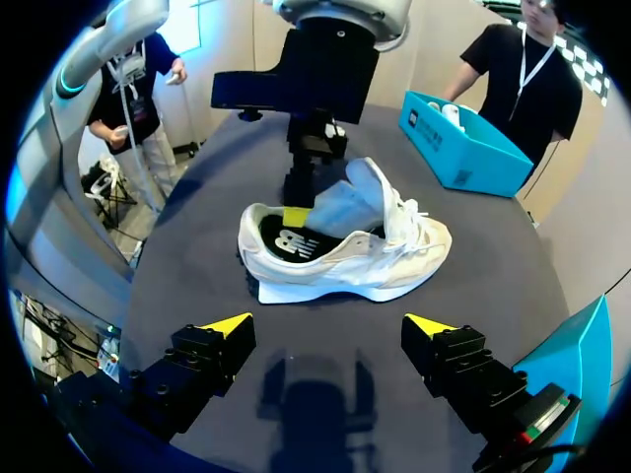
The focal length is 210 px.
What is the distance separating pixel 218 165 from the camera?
1.424ft

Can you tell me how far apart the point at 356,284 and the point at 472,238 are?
279 mm

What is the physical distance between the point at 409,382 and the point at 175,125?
8.850 feet

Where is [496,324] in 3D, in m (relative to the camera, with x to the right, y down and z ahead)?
(0.274, 0.135, 0.238)

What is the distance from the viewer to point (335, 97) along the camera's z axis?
11.4cm

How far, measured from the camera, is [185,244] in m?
0.30

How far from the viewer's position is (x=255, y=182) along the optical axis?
1.287 feet

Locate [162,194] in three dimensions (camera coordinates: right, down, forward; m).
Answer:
(-1.176, -0.336, 1.082)

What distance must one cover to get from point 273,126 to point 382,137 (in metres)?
0.33

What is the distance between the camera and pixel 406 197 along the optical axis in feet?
1.28

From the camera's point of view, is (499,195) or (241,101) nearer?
(241,101)

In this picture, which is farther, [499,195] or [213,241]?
[499,195]

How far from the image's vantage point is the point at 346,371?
210 millimetres

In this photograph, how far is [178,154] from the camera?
188.8cm

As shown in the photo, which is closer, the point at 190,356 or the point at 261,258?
the point at 190,356

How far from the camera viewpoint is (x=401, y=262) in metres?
0.23

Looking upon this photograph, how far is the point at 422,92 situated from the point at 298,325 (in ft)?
6.48
